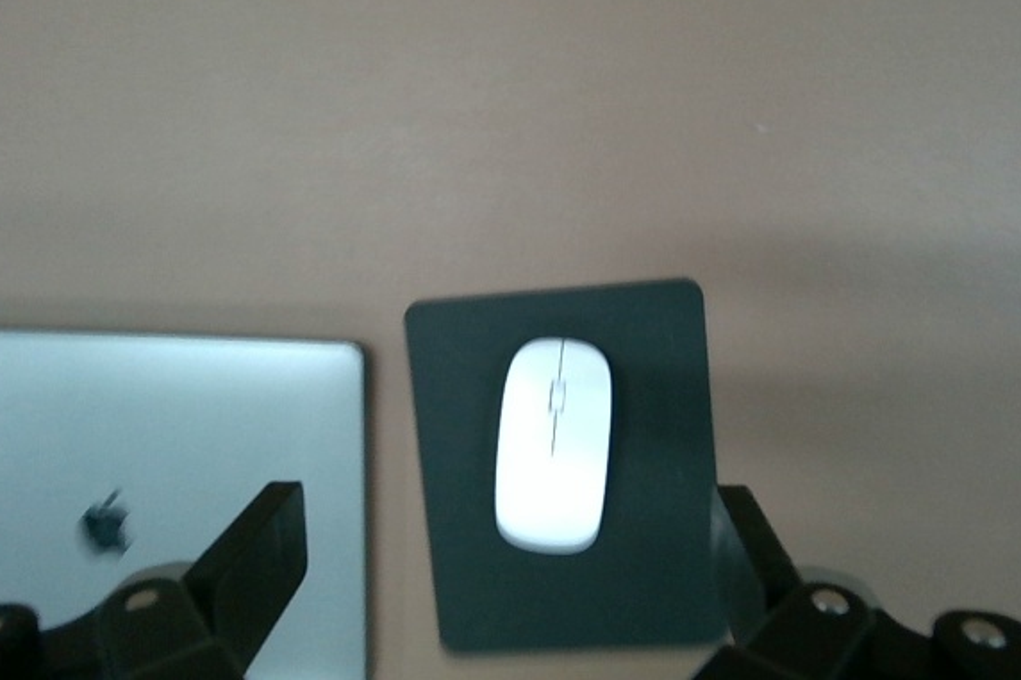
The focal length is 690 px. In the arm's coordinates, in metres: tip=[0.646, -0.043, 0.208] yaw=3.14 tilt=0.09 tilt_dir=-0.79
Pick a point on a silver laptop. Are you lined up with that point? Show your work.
Silver laptop: at (163, 431)
Going straight down, the gripper lands at: (556, 367)
Gap right in the image ≈ -0.220 m
Gap up in the image ≈ -0.034 m
Image right, in the arm's axes = (cos(yaw), sin(yaw)) = (cos(3.14), sin(3.14)) = (-1.000, 0.002)
Image up, in the arm's axes = (-sin(yaw), cos(yaw)) = (-0.002, -1.000)
Move = gap right × image right + gap up × image up = -0.220 × (-1.000, 0.002) + (-0.034) × (-0.002, -1.000) = (0.220, 0.034) m
Goal = tip + move = (0.646, -0.043) + (0.220, 0.034) = (0.866, -0.009) m
Length of the move = √(0.220² + 0.034²) = 0.223 m
Lined up (within 0.02 m)? 0.223 ≥ 0.02, so no
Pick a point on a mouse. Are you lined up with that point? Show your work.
Mouse: at (552, 457)
Going straight down, the gripper lands at: (556, 367)
Gap right in the image ≈ -0.003 m
Gap up in the image ≈ -0.046 m
Image right, in the arm's axes = (cos(yaw), sin(yaw)) = (cos(3.14), sin(3.14)) = (-1.000, 0.002)
Image up, in the arm's axes = (-sin(yaw), cos(yaw)) = (-0.002, -1.000)
Move = gap right × image right + gap up × image up = -0.003 × (-1.000, 0.002) + (-0.046) × (-0.002, -1.000) = (0.003, 0.046) m
Goal = tip + move = (0.646, -0.043) + (0.003, 0.046) = (0.649, 0.003) m
Length of the move = √(0.003² + 0.046²) = 0.046 m
Lined up (within 0.02 m)? 0.046 ≥ 0.02, so no
